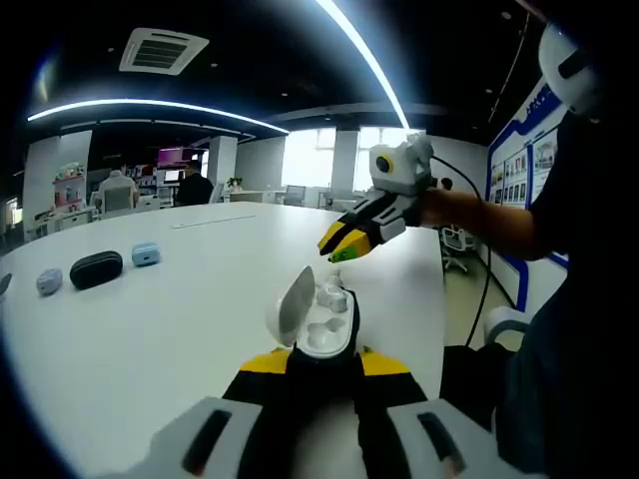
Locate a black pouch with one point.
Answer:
(95, 268)

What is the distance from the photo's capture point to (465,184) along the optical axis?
3553mm

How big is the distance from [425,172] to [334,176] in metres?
4.90

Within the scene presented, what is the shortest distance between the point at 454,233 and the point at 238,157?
6.56m

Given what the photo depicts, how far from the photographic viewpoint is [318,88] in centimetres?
296.2

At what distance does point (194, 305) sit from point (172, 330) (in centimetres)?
4.0

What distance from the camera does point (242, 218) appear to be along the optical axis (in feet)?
2.01

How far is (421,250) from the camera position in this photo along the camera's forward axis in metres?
0.42

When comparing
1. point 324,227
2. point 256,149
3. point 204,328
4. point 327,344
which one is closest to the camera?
point 327,344

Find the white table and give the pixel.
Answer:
[180, 319]

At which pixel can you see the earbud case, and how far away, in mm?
[321,325], 96 mm

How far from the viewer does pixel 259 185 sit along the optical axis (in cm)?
591.0

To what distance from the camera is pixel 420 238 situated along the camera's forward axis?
0.56 metres

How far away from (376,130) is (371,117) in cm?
35.4

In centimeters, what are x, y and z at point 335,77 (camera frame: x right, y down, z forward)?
(19.2, -280.4, 254.9)

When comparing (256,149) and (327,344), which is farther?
(256,149)

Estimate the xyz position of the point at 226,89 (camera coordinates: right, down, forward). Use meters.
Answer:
(-1.763, -2.911, 2.655)

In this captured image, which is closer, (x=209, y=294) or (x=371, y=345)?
(x=371, y=345)

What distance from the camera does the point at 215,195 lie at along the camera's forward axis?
2.10 metres

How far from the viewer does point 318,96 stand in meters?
3.27
